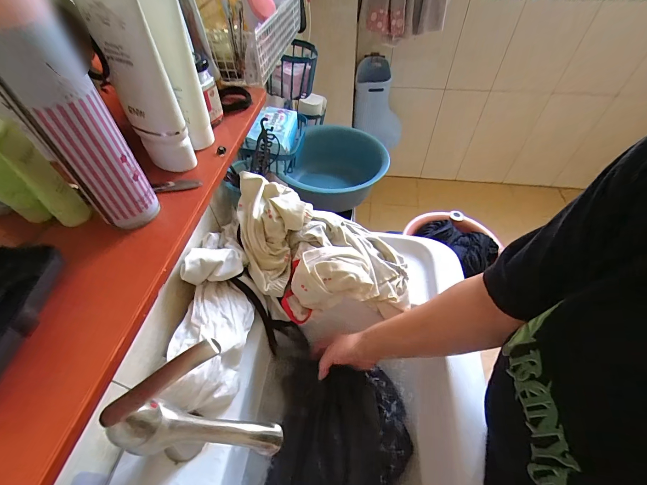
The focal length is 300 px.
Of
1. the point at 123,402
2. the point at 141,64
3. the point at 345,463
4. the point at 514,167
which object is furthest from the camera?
the point at 514,167

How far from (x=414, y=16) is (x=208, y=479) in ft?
4.196

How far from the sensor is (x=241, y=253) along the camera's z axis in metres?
0.478

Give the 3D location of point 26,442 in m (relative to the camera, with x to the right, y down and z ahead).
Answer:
(-0.179, 0.120, 0.179)

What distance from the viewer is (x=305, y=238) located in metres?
0.498

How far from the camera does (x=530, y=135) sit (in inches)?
63.80

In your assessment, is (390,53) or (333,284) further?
(390,53)

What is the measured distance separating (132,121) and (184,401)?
1.117 ft

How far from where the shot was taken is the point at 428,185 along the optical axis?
1.991 m

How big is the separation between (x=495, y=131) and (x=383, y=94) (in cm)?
73.0

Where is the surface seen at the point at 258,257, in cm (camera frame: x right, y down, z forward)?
(-10.5, 2.4, 48.4)

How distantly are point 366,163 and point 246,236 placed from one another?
1.969 feet

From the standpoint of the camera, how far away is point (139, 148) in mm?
302

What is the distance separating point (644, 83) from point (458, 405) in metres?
1.840

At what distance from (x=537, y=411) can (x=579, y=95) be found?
5.916ft

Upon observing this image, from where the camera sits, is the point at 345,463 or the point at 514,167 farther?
the point at 514,167

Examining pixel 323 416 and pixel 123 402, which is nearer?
pixel 123 402

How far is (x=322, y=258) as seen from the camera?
466 mm

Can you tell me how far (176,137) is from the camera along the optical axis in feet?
0.926

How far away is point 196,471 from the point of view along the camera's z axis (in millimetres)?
380

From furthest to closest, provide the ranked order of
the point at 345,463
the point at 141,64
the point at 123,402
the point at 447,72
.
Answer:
the point at 447,72 → the point at 345,463 → the point at 123,402 → the point at 141,64

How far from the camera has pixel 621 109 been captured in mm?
1457

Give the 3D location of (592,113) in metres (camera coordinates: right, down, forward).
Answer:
(1.346, -0.645, 1.488)
